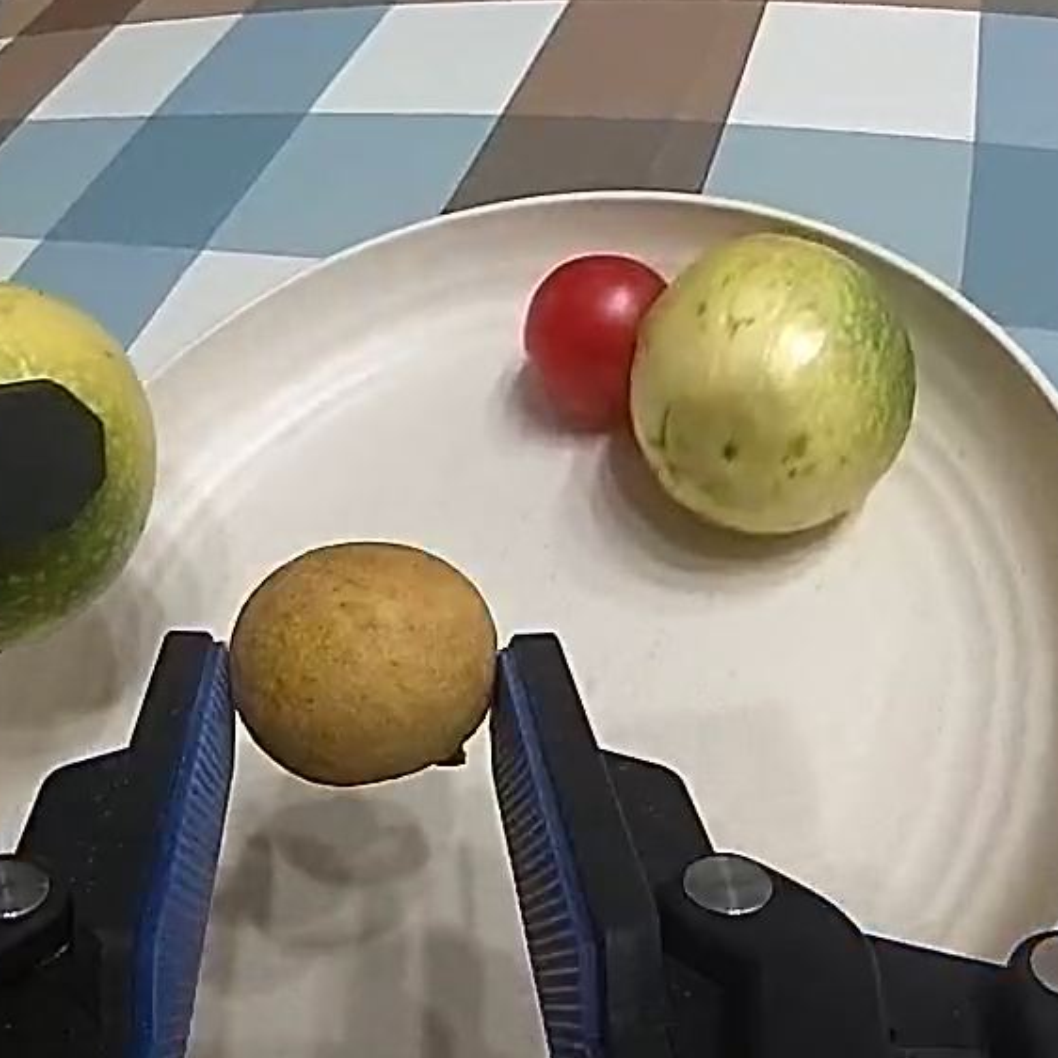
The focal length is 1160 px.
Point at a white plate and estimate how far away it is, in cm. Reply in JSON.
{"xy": [893, 703], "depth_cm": 16.4}
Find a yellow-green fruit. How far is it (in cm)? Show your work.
Position in the image: (360, 661)
Edges: (363, 545), (363, 784)
Apparent size = 784 - 545 = 239 px
Physical size ≈ 2.5 cm
Depth = focal length * physical size / apparent size = 1160 * 2.5 / 239 = 12.1 cm
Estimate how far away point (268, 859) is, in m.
0.182
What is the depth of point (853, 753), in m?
0.161
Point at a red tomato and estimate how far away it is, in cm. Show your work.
Position in the image: (580, 330)
Edges: (560, 414), (609, 256)
Apparent size = sqrt((609 - 560)^2 + (414 - 256)^2) = 165 px
Physical size ≈ 3.1 cm
Depth = focal length * physical size / apparent size = 1160 * 3.1 / 165 = 21.8 cm
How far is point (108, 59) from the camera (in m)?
0.431
